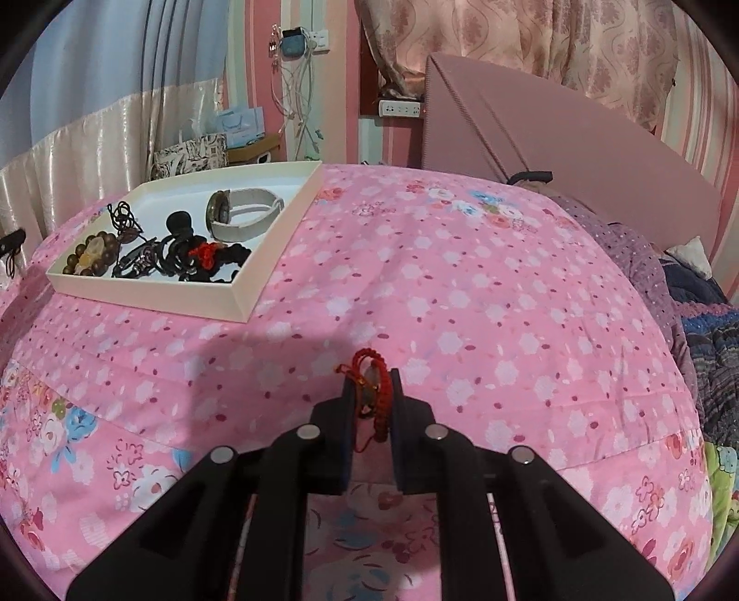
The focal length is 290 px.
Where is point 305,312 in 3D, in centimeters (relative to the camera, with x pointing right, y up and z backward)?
(-4.2, -0.6, -18.3)

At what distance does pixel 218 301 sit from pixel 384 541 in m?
0.161

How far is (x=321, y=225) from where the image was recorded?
0.869 ft

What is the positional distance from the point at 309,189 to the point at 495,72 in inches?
34.67

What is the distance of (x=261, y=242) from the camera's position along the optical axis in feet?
0.613

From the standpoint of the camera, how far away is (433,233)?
0.246 m

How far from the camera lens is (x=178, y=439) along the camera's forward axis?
0.114 m

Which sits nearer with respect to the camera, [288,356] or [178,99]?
[288,356]

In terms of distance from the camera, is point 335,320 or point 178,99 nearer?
point 335,320

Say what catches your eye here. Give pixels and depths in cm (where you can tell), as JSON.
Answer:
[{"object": "pink headboard", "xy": [554, 153], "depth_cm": 75.9}, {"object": "bead bracelet", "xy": [88, 259]}, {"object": "pink bedspread", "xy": [462, 278], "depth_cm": 20.6}, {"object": "watch", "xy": [240, 213], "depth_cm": 29.2}, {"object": "tray", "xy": [148, 296], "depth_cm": 16.7}, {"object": "red braided bracelet", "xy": [370, 363]}]

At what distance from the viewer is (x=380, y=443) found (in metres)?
0.120

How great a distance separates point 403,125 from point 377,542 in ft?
3.638

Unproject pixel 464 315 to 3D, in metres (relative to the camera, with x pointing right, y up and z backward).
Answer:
(0.062, -0.008, -0.180)

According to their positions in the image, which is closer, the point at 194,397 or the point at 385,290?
the point at 194,397

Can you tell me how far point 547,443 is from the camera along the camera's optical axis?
0.376 ft

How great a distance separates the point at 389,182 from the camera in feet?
1.099

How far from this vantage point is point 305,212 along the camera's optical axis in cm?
28.2

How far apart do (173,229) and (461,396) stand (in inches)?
10.38
